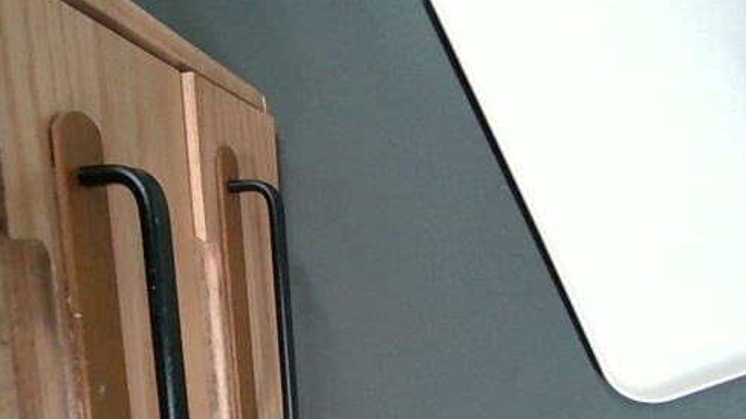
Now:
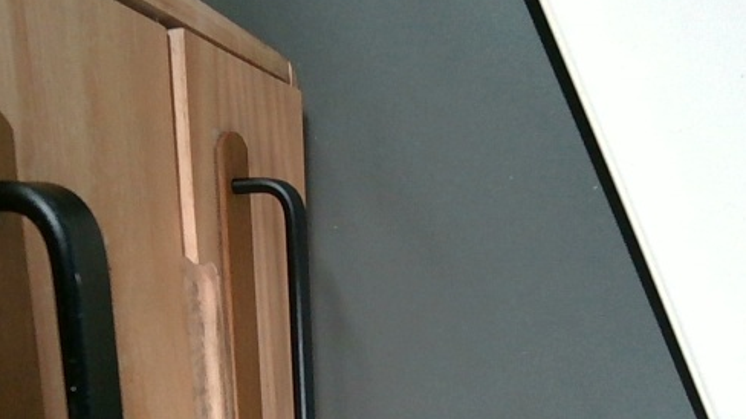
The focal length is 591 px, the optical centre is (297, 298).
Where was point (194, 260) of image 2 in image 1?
[203, 239]
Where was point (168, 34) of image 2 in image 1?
[182, 76]
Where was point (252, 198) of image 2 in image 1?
[242, 196]
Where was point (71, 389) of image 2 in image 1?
[152, 288]
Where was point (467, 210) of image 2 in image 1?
[407, 208]
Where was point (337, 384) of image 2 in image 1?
[309, 356]
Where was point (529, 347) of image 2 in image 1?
[461, 315]
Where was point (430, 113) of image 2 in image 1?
[375, 133]
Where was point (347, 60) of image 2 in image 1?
[309, 93]
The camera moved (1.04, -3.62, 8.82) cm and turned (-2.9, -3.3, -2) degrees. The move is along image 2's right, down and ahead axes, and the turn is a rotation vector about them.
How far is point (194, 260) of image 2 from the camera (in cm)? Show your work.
Match in image 1: (203, 239)
Lens distortion: small
Without the rotation = (203, 239) rotated by (2.9, 3.3, 2) degrees = (240, 206)
Parallax in y = 206 − 260 = -54 px
Pixels from centre = 206 − 298 = -92 px
Depth = (focal length × move down − pixels from centre × move ahead) / parallax = (591 × (-3.62) − (-92) × 8.82) / (-54) = (-2139.42 − (-811.44)) / (-54) = -1327.98 / (-54) = 24.6 cm
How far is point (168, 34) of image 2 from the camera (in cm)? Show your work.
Match in image 1: (182, 76)
Lens distortion: small
Without the rotation = (182, 76) rotated by (2.9, 3.3, 2) degrees = (223, 40)
Parallax in x = 223 − 168 = 55 px
Pixels from centre = 223 − 297 = -74 px
Depth = (focal length × move right − pixels from centre × move ahead) / parallax = (591 × 1.04 − (-74) × 8.82) / 55 = (614.64 − (-652.68)) / 55 = 1267.32 / 55 = 23.0 cm
